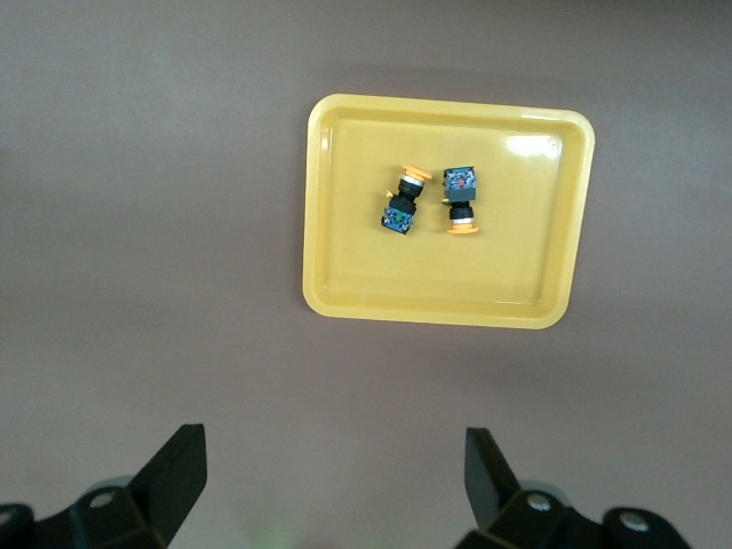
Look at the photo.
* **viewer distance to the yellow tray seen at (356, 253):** 56.7 cm
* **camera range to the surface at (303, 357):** 59.6 cm
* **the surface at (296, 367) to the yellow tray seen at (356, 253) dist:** 17.6 cm
